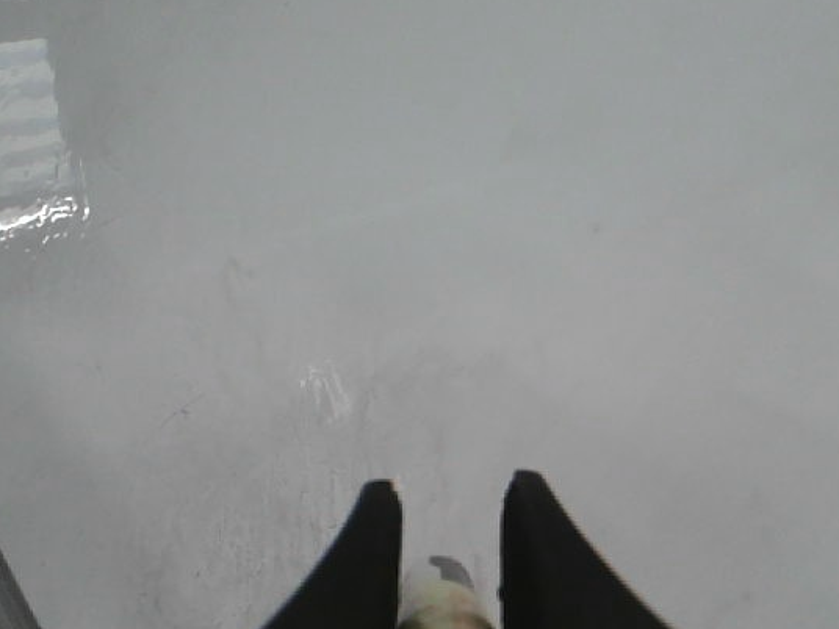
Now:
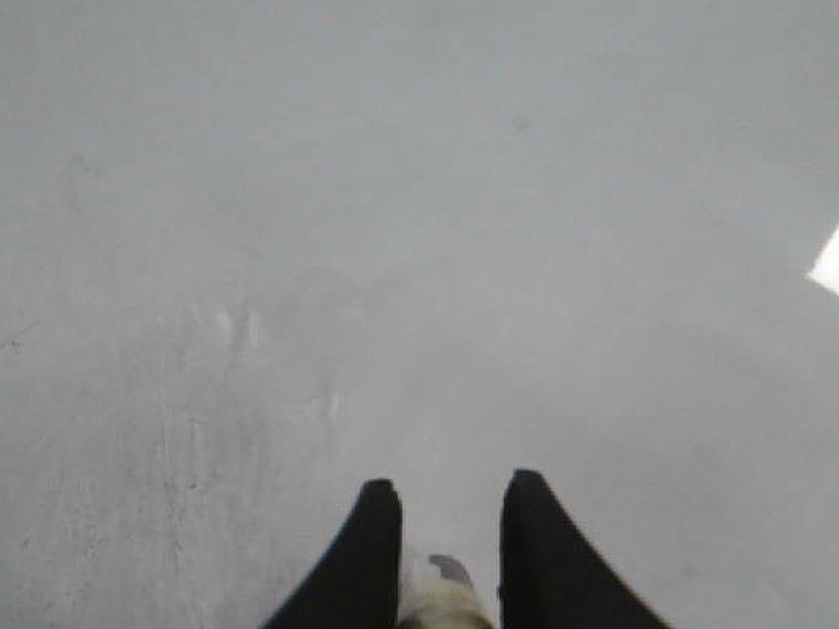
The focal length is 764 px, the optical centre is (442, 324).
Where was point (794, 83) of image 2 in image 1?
[824, 191]
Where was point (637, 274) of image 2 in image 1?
[698, 350]
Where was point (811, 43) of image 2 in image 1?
[837, 157]
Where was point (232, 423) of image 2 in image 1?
[364, 474]
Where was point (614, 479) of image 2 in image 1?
[684, 520]
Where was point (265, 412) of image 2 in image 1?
[390, 465]
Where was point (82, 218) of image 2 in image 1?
[237, 308]
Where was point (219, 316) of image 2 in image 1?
[351, 387]
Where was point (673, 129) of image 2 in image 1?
[724, 229]
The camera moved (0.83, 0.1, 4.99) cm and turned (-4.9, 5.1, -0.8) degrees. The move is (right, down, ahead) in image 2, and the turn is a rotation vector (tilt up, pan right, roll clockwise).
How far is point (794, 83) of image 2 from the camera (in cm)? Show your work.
Same point in image 1: (824, 191)
Lens distortion: small
Without the rotation = (824, 191) rotated by (4.9, -5.1, 0.8) degrees = (751, 134)
Parallax in y = 134 - 83 = 51 px
Pixels from centre = 134 - 324 = -190 px
Depth = (focal length · move down - pixels from centre · move ahead) / parallax = (764 · 0.1 - (-190) · 4.99) / 51 = (76.4 - (-948.1)) / 51 = 1024.5 / 51 = 20.1 cm
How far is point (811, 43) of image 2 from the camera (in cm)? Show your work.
Same point in image 1: (837, 157)
Lens distortion: small
Without the rotation = (837, 157) rotated by (4.9, -5.1, 0.8) degrees = (765, 100)
Parallax in y = 100 - 43 = 57 px
Pixels from centre = 100 - 324 = -224 px
Depth = (focal length · move down - pixels from centre · move ahead) / parallax = (764 · 0.1 - (-224) · 4.99) / 57 = (76.4 - (-1117.76)) / 57 = 1194.16 / 57 = 21.0 cm
